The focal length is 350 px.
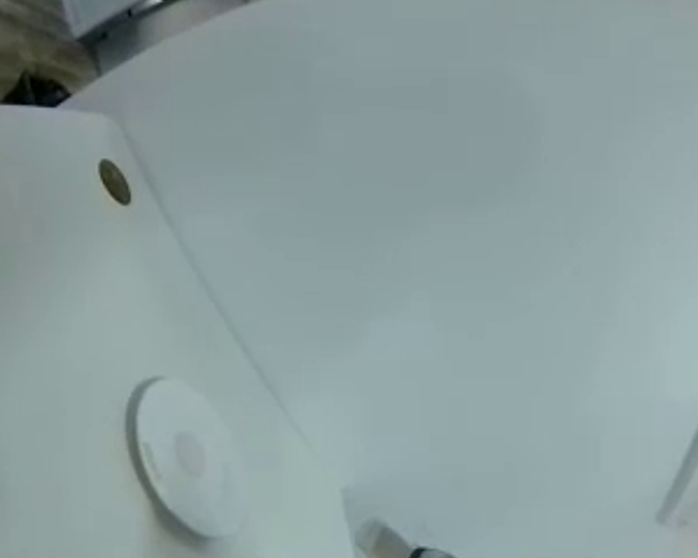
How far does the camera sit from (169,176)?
1.685 ft

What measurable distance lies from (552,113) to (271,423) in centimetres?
69.9

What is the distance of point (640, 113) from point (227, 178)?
733mm

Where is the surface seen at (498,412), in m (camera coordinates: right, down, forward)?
(0.342, 0.296, 0.716)

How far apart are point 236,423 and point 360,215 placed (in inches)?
13.74

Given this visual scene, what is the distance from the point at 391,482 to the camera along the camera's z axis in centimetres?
73.5

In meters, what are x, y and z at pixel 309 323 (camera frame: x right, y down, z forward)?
(-0.067, 0.072, 0.599)

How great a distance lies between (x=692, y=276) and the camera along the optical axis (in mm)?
677

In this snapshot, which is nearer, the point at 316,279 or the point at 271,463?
the point at 271,463

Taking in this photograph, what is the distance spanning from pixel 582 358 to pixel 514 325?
0.791ft

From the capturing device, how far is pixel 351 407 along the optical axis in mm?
658

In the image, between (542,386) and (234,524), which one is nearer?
(234,524)

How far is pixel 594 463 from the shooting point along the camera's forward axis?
849mm

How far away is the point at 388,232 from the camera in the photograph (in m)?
0.576

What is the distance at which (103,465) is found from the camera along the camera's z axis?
8.31 inches

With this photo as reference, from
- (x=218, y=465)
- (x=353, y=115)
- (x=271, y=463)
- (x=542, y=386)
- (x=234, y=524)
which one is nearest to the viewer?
(x=234, y=524)

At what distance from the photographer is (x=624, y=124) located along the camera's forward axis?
55.7 centimetres

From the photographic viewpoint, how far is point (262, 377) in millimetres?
612

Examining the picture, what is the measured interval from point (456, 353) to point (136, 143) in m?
0.629

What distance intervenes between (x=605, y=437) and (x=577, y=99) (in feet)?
3.073

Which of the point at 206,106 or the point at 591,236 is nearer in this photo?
the point at 206,106

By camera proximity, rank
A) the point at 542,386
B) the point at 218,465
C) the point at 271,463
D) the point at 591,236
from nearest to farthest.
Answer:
1. the point at 218,465
2. the point at 271,463
3. the point at 591,236
4. the point at 542,386

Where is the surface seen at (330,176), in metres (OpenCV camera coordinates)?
(-0.029, -0.151, 0.543)
